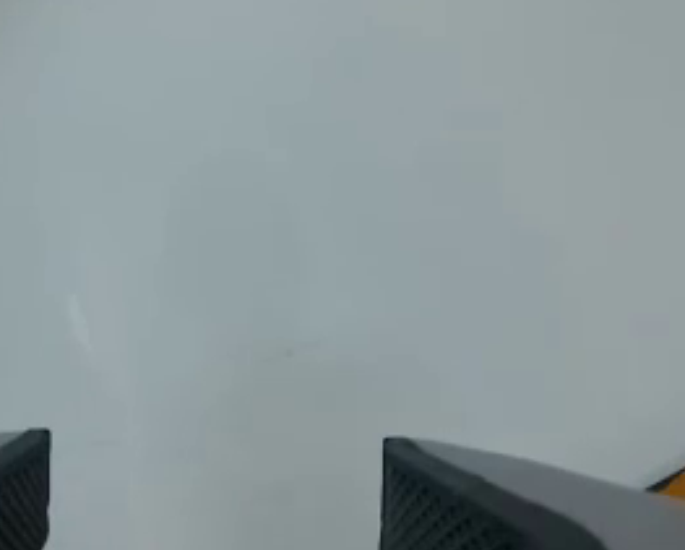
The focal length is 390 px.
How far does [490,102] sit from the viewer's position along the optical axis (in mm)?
592

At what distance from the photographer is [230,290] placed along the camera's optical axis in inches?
23.00

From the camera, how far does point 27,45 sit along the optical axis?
0.654 m

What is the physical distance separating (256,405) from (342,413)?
12.6 centimetres

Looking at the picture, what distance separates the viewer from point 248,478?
55.7 cm

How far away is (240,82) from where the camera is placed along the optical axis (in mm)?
616

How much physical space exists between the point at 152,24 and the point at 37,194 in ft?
1.401

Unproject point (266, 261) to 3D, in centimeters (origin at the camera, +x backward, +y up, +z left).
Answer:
(-58.6, 1.9, 11.1)

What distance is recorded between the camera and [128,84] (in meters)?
0.627

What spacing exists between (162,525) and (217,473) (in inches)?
5.89

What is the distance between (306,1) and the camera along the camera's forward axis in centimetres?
62.5

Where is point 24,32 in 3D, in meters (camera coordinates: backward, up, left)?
(-0.659, 0.623, 0.747)

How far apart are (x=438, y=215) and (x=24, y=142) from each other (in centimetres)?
82.9

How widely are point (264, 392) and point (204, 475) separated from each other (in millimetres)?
172

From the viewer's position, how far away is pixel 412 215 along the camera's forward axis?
0.583 m

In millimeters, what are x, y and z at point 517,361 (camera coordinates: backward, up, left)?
(-557, -117, -244)

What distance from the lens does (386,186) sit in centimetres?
58.8

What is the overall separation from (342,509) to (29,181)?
0.839 m
